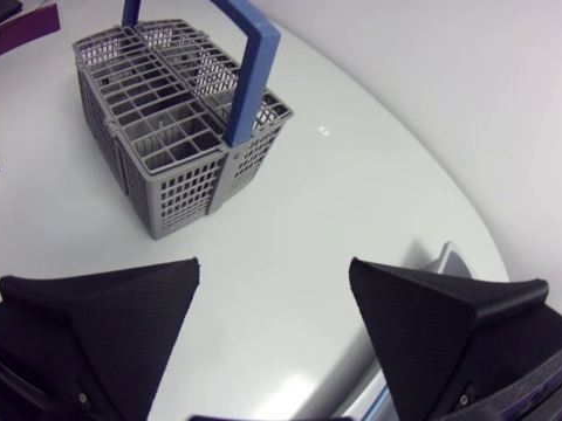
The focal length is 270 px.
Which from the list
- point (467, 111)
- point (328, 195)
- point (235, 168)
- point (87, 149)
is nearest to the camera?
point (235, 168)

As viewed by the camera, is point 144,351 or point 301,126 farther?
point 301,126

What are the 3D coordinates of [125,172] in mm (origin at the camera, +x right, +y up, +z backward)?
(-131, 31, -196)

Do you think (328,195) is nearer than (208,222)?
No

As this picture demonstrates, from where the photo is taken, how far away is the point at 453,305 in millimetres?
47

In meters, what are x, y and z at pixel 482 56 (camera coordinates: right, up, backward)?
(0.434, 0.320, -0.371)

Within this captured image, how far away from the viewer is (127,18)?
7.94 inches

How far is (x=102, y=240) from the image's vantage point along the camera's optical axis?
225mm

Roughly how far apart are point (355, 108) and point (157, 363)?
56.6 cm

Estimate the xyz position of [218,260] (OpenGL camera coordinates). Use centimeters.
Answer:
(-6.4, -5.2, -26.7)

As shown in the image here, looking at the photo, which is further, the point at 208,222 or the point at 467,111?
the point at 467,111

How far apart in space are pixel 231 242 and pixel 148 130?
0.490 ft

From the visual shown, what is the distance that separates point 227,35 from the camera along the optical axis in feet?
1.624

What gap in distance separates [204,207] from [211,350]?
0.141 metres

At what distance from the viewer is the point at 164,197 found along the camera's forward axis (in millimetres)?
183

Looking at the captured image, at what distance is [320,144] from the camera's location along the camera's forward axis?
416mm

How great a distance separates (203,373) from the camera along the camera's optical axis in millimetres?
206

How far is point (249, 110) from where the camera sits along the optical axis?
16.8cm

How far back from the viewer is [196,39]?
0.245m

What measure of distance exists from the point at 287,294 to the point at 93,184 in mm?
249

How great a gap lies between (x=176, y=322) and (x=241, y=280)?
0.603 ft

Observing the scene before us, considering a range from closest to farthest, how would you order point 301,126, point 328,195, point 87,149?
point 87,149
point 328,195
point 301,126

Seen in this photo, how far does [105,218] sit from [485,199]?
77.7cm
